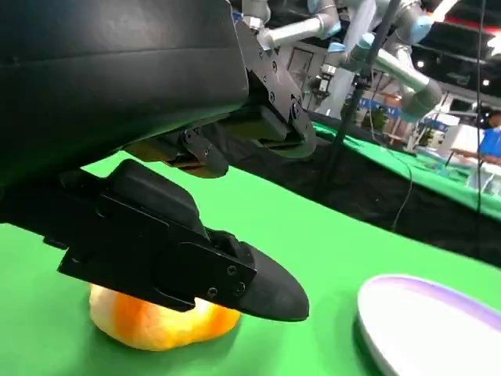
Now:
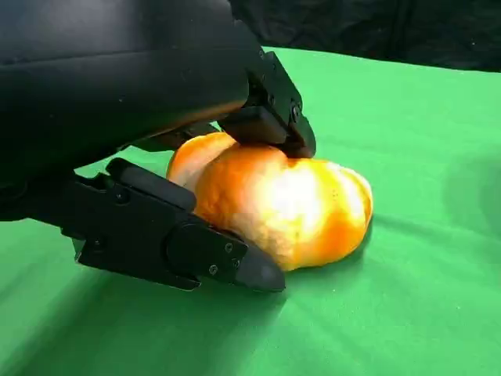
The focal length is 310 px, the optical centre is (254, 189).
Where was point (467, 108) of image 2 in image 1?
[350, 251]
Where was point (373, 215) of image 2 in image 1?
hidden
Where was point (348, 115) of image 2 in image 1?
[264, 236]
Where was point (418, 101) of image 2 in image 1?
[318, 237]
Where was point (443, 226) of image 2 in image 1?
[301, 332]
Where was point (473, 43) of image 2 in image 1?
[376, 200]
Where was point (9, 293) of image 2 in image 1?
out of view
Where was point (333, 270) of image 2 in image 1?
[216, 347]
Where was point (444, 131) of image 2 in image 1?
[327, 264]
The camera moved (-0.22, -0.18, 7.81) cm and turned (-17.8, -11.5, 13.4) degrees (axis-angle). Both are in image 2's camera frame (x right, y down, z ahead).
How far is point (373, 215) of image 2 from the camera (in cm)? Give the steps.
In image 1: hidden, so can't triangulate
Depth ≈ 17.5 cm
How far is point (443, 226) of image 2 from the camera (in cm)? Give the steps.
In image 1: (301, 332)
Lens distortion: small
Corrected for the turn = (301, 332) rotated by (17.8, 11.5, -13.4) degrees = (381, 211)
Shift in x = 381 − 443 = -62 px
Pixels from centre = 381 − 254 = 127 px
Depth = (focal length × move right − pixels from centre × move ahead) / shift = (310 × (-0.22) − 127 × 7.81) / (-62) = (-68.2 − 991.87) / (-62) = -1060.07 / (-62) = 17.1 cm
